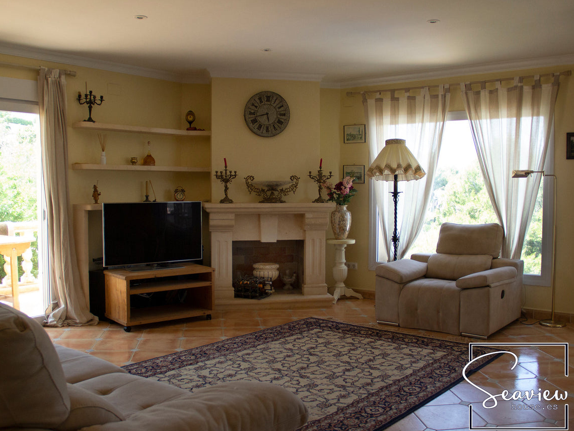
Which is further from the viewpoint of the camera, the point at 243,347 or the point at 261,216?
the point at 261,216

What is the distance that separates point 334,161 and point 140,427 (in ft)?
16.7

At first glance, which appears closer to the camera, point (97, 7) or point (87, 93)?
point (97, 7)

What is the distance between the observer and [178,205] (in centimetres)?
515

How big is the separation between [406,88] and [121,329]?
3.97 m

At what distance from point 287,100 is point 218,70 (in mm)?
842

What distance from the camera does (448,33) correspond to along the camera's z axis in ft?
14.0

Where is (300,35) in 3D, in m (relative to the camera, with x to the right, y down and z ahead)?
(0.11, -1.54, 4.33)

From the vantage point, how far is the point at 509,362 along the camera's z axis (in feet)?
11.9

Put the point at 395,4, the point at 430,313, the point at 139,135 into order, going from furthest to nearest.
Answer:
the point at 139,135 > the point at 430,313 > the point at 395,4

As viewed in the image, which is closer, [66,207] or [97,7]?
[97,7]

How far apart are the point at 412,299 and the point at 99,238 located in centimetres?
322

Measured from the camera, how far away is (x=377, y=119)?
595 centimetres

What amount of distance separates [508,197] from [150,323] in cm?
381

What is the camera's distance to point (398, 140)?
529 cm

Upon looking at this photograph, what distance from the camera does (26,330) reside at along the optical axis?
4.04 ft

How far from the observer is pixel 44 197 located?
4827mm

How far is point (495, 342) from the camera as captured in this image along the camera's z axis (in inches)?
166

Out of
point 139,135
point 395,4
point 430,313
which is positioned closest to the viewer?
point 395,4

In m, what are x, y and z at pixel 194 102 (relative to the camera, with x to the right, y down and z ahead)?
(-1.08, -1.32, 5.92)

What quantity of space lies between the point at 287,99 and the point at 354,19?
194 cm

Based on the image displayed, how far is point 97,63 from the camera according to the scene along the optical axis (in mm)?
5160

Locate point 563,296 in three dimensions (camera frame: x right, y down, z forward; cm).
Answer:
(278, 81, 507)
